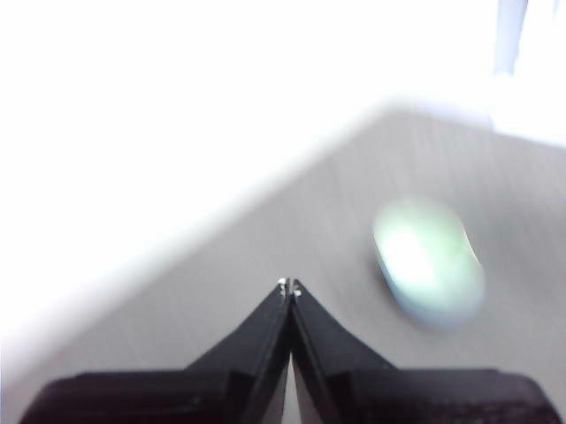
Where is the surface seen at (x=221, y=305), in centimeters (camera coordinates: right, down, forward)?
(-12.8, 17.4, 75.5)

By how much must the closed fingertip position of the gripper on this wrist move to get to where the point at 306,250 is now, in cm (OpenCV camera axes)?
(3.5, 5.1, 69.7)

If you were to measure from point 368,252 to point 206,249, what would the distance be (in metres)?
0.357

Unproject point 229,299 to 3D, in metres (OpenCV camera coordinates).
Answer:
(-0.114, 0.166, 0.764)

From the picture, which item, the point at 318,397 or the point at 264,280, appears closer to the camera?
the point at 318,397

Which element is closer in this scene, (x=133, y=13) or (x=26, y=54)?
(x=26, y=54)

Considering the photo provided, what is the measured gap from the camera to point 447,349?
598 mm

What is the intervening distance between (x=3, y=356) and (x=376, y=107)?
1068mm

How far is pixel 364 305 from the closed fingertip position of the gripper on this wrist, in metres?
0.589

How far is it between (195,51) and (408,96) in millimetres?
727

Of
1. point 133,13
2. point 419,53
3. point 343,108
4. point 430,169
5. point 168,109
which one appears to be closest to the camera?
point 133,13

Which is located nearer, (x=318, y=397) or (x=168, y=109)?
(x=318, y=397)

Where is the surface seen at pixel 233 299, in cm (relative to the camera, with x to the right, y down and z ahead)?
(-10.7, 16.4, 76.2)

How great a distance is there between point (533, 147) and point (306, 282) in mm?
632

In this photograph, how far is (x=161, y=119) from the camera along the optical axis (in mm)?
777

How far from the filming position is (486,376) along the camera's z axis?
5.7 cm

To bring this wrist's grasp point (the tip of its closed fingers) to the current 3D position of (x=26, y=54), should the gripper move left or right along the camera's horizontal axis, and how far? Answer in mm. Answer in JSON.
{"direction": "left", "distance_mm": 393}

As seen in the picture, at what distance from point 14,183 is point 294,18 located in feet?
2.097

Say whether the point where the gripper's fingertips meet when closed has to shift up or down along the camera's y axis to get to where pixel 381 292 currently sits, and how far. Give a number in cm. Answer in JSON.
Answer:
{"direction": "down", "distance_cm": 11.4}

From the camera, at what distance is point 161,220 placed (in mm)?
852

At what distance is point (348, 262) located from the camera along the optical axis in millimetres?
779

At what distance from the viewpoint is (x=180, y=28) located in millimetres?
735

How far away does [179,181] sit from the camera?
33.49 inches

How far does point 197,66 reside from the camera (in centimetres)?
78.5

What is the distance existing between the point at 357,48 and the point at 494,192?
0.501 metres

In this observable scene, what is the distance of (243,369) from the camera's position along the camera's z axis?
77mm

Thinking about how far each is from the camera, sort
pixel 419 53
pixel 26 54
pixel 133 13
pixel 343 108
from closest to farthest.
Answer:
pixel 26 54
pixel 133 13
pixel 343 108
pixel 419 53
